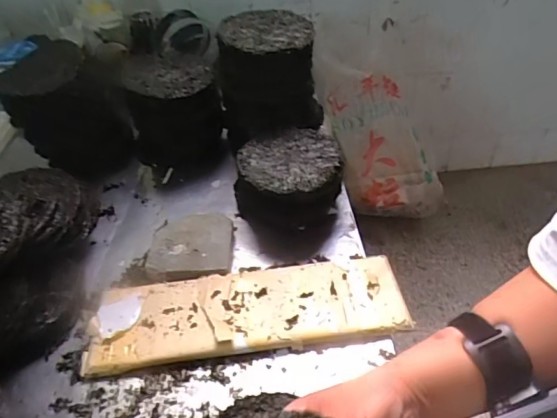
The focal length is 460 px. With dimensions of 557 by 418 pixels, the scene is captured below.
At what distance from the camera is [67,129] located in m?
0.991

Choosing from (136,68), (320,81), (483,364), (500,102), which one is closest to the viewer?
(483,364)

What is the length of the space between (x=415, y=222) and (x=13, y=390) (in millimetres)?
1438

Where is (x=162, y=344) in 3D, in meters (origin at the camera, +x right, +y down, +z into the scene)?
(-0.181, 0.211, 0.722)

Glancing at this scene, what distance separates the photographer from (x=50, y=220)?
754 mm

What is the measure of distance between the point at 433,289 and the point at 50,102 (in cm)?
129.2

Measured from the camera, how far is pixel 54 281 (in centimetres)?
77.9

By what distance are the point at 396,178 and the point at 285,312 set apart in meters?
0.968

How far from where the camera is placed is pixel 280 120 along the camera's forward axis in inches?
40.46

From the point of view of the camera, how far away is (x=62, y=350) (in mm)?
750

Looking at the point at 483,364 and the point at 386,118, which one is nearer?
the point at 483,364

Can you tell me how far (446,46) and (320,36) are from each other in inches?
24.43

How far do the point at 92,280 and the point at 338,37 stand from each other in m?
0.911

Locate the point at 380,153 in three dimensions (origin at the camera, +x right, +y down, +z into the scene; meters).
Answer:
(0.347, -0.190, 1.585)

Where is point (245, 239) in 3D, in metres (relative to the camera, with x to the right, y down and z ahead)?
(-0.066, 0.060, 0.918)

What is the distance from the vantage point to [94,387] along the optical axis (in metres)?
0.693

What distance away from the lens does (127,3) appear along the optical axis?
1.357 metres

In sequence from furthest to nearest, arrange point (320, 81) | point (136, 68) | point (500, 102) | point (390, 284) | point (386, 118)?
point (500, 102)
point (386, 118)
point (320, 81)
point (136, 68)
point (390, 284)

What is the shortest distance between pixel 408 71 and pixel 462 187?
0.596 meters

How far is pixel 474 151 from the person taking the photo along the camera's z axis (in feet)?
6.196

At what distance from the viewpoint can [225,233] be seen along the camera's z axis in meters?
0.882

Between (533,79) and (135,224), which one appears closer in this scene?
(135,224)

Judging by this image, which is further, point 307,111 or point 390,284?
point 307,111
